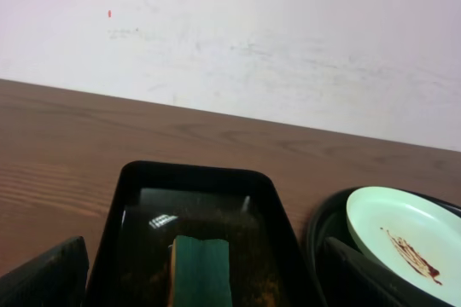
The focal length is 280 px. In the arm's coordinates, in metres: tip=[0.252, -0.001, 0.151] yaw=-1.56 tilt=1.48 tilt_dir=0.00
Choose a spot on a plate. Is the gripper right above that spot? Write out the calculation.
Plate: at (410, 234)
Spot straight below the gripper: below the picture
Offset right in the picture: about 0.294 m
Offset up in the picture: about 0.183 m
Picture right, in the arm's axes = (cos(yaw), sin(yaw)) = (cos(-1.56), sin(-1.56)) = (0.011, -1.000)
Picture up, in the arm's axes = (-sin(yaw), cos(yaw)) = (1.000, 0.011)
Move = offset right * picture right + offset up * picture up = 0.294 * (0.011, -1.000) + 0.183 * (1.000, 0.011) = (0.186, -0.292) m
Goal = tip + move = (0.252, -0.001) + (0.186, -0.292) = (0.438, -0.293) m
Length of the move = sqrt(0.186^2 + (-0.292)^2) = 0.346 m
Lined up (within 0.02 m)? 0.346 >= 0.02, so no
